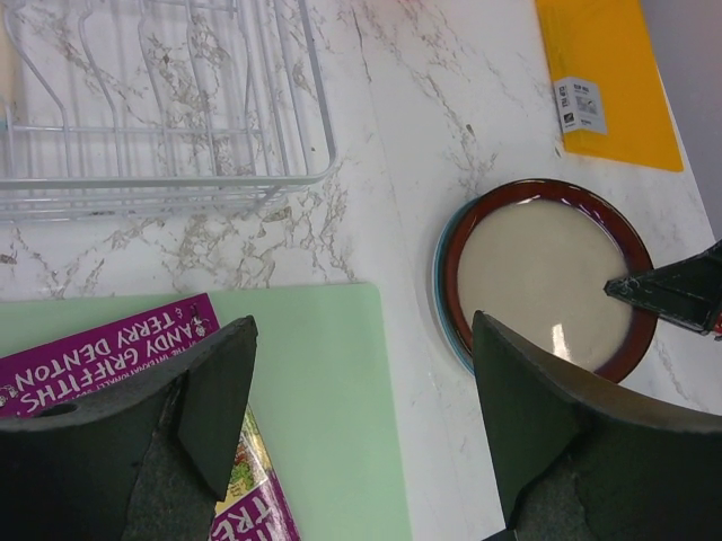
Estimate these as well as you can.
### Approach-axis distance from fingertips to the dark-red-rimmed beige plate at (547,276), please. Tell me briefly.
The dark-red-rimmed beige plate at (547,276): 18.0 cm.

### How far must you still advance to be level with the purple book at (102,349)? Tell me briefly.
Estimated 5.2 cm.

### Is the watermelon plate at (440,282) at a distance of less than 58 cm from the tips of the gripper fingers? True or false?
True

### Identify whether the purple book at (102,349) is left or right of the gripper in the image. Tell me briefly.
The purple book at (102,349)? left.

